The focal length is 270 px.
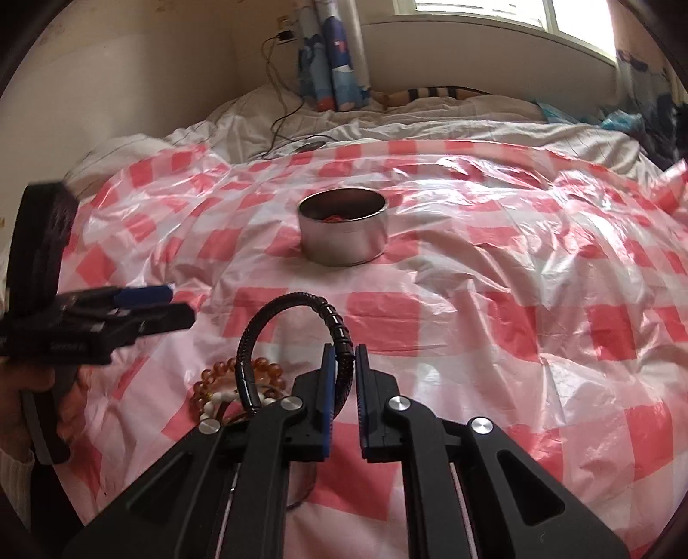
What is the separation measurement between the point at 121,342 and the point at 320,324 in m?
0.142

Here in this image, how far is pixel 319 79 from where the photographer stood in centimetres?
68.3

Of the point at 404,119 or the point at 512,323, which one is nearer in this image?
the point at 512,323

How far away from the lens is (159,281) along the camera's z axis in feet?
1.067

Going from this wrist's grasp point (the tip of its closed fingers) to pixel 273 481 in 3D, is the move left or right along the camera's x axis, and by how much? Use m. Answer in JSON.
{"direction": "left", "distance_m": 0.018}

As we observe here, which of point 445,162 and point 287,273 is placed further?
point 445,162

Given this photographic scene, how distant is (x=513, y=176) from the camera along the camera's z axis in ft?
1.196

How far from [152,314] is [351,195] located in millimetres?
254

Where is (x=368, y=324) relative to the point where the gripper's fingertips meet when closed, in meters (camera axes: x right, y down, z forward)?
(0.016, -0.010, 0.067)

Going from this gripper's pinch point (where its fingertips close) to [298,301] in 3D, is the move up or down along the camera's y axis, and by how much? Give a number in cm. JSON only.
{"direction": "up", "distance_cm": 2.9}

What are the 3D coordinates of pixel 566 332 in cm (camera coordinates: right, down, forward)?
(18.1, 3.6, 15.7)

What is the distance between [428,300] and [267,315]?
12.2 cm

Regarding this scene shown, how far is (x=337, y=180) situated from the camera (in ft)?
1.337

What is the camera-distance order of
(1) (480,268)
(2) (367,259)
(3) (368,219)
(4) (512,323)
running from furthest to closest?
(2) (367,259)
(3) (368,219)
(1) (480,268)
(4) (512,323)

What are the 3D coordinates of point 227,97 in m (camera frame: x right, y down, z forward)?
(-0.522, -0.845, 0.860)

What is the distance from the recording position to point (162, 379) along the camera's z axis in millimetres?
178

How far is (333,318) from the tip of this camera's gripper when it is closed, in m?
0.023

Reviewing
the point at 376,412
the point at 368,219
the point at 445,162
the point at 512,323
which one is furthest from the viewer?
the point at 445,162

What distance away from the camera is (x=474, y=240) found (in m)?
0.230

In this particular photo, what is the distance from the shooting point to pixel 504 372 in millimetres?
133

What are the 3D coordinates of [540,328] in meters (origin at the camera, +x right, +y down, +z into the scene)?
(0.156, 0.032, 0.167)

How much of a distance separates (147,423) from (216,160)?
0.646 m

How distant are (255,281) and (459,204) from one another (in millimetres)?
273

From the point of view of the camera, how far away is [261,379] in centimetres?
17.9

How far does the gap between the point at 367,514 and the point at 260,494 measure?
9.0 centimetres

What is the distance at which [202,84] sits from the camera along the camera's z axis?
71.9cm
